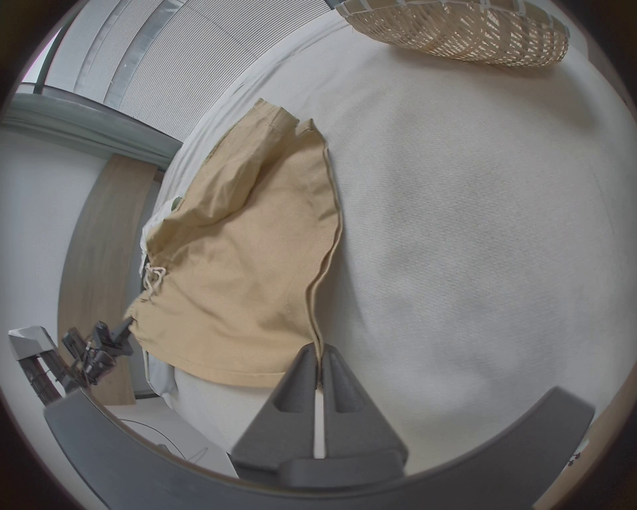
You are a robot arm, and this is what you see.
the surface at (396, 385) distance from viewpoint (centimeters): 8.3
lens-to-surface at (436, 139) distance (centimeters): 8.6
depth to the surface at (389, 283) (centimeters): 9.7
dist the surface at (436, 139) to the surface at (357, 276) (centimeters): 10.7
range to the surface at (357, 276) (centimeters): 11.0
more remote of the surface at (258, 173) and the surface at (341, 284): surface at (258, 173)
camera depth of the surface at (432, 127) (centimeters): 8.7
